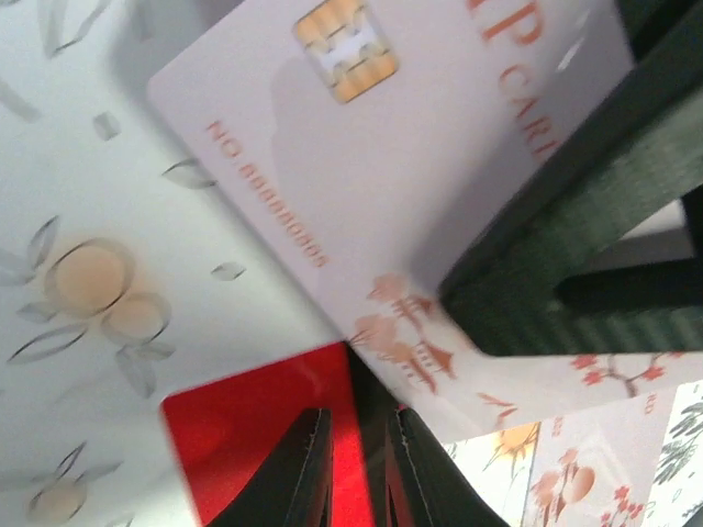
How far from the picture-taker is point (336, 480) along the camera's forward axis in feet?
0.347

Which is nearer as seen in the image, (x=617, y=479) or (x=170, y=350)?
(x=170, y=350)

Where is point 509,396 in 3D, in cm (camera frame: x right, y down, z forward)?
(2.9, 2.4, 8.7)

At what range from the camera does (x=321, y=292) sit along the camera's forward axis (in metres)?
0.076

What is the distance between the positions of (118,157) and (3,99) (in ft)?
0.052

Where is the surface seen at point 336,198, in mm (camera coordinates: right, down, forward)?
(-2, -9, 67)

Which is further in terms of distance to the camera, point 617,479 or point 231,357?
point 617,479

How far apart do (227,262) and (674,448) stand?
16.2cm

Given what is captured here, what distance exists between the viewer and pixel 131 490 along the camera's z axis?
0.089 m

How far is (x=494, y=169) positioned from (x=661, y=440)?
139mm

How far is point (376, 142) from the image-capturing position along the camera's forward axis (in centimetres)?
6.2

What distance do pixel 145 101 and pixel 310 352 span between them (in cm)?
5.3

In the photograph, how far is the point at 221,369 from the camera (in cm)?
8.8

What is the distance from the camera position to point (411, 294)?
76mm

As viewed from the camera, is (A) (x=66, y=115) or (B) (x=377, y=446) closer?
(A) (x=66, y=115)

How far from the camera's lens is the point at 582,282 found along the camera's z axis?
68mm

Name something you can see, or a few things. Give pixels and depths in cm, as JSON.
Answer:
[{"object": "red card", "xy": [246, 428], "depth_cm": 9.4}]

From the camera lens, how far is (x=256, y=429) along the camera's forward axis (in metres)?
0.095
